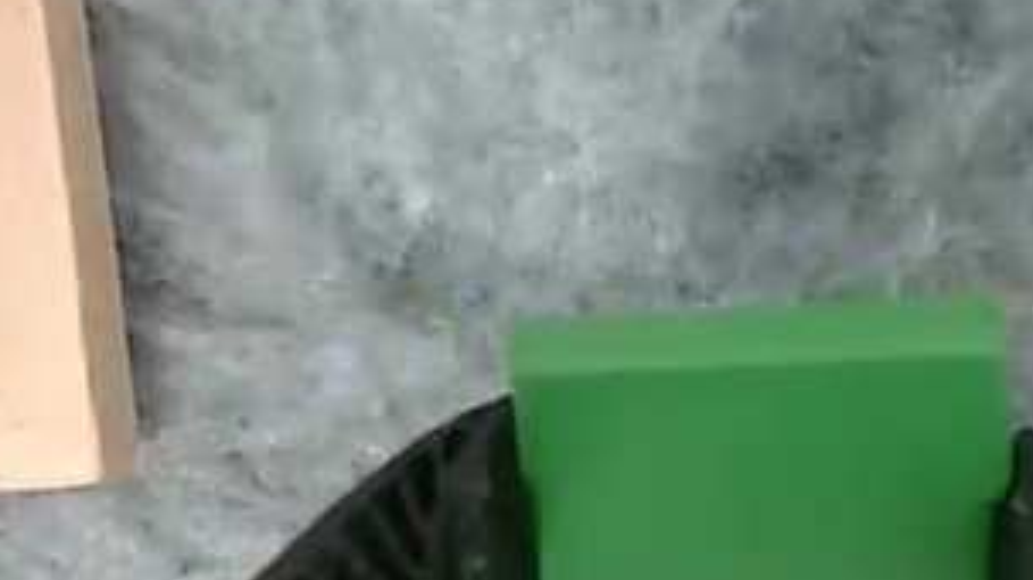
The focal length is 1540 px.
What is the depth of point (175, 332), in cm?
15.8
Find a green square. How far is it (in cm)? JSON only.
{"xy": [768, 489], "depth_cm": 12.4}
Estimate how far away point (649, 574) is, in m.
0.126
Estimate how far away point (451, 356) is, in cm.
15.9
